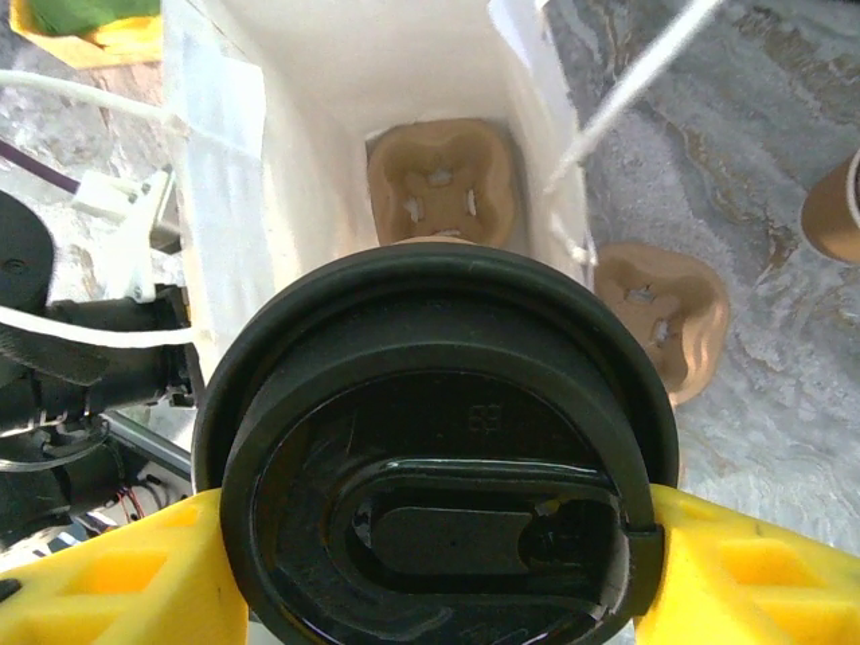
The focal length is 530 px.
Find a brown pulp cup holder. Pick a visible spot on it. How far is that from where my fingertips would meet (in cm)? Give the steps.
Where the fingertips would meet: pixel (437, 521), depth ≈ 9.3 cm
Brown pulp cup holder: pixel (667, 296), depth ≈ 36.6 cm
Ahead = object depth − fingertip depth = 36.6 − 9.3 = 27.3 cm
Right of the fingertips ≈ 16.4 cm
Down from the fingertips ≈ -5.4 cm
Straight-line distance = √(ahead² + right² + down²) = √(27.3² + 16.4² + (-5.4)²) = 32.3 cm
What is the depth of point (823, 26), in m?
0.382
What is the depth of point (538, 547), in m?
0.083
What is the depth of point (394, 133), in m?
0.396
